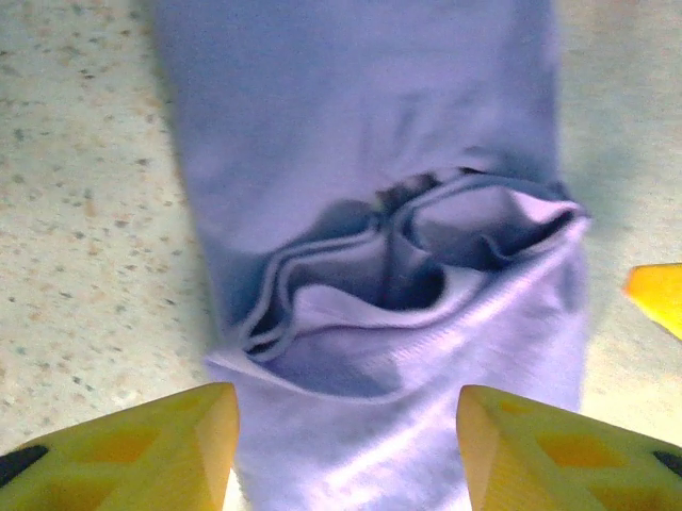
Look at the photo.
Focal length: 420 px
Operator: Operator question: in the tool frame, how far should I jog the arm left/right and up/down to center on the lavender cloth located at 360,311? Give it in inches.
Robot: Move 0.2 inches right and 0.8 inches down.
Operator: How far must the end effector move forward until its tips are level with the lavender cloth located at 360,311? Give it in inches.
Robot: That'd be 2.7 inches.
